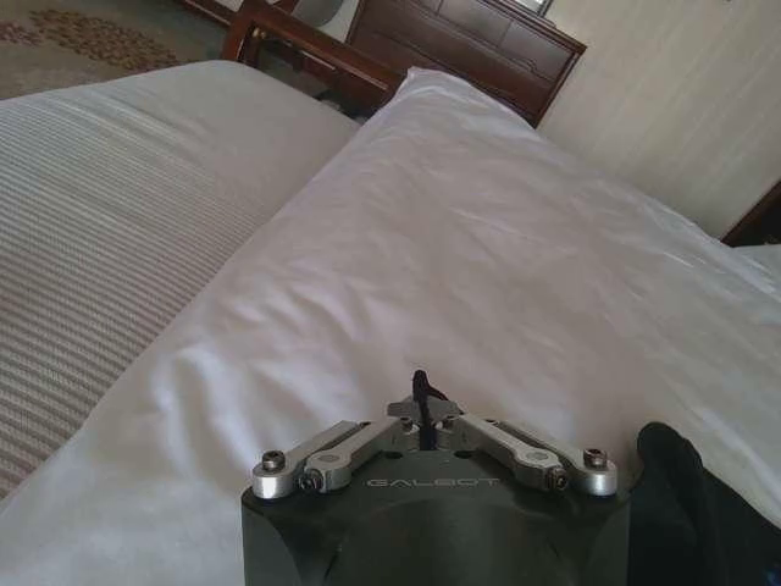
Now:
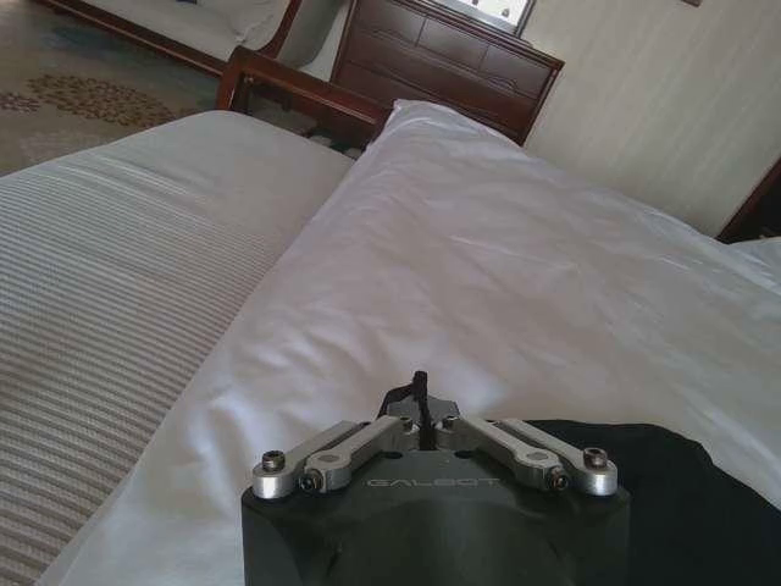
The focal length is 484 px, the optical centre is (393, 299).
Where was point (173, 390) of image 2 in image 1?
[145, 338]
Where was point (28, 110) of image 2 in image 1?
[28, 43]
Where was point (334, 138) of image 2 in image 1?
[345, 104]
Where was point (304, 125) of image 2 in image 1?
[314, 87]
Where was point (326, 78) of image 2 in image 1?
[341, 39]
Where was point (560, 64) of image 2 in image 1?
[582, 47]
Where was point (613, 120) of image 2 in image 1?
[629, 112]
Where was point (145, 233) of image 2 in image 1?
[135, 177]
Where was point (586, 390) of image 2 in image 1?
[578, 376]
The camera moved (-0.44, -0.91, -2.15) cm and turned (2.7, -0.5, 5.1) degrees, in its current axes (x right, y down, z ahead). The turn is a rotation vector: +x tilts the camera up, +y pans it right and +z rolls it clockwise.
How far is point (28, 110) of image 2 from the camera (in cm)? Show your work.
In image 1: (28, 43)
Lens distortion: small
Corrected for the turn = (28, 43) rotated by (-2.7, 0.5, -5.1) degrees = (23, 105)
Parallax in x = 23 - 28 = -5 px, too small to triangulate
Depth by eye ≈ 187.2 cm
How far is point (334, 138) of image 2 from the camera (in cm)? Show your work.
In image 1: (345, 104)
Lens distortion: small
Corrected for the turn = (345, 104) rotated by (-2.7, 0.5, -5.1) degrees = (334, 135)
Parallax in y = 135 - 138 = -3 px, too small to triangulate
Depth by eye ≈ 274.8 cm
